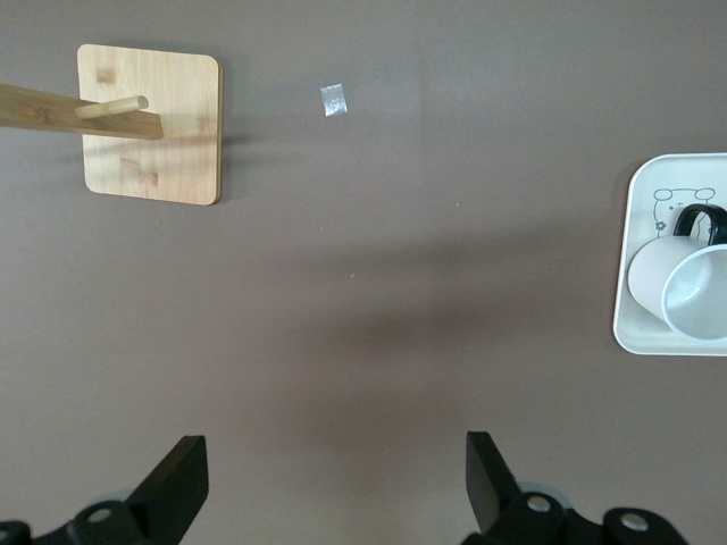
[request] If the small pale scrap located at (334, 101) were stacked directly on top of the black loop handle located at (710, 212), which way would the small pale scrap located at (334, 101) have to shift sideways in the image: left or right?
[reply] right
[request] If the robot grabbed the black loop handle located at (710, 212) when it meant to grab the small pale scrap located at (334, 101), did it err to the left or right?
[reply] right
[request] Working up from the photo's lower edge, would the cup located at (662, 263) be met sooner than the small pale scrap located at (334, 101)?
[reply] yes
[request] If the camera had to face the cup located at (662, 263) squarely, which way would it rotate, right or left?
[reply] right
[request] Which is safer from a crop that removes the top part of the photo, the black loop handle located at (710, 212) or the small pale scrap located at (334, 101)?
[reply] the black loop handle
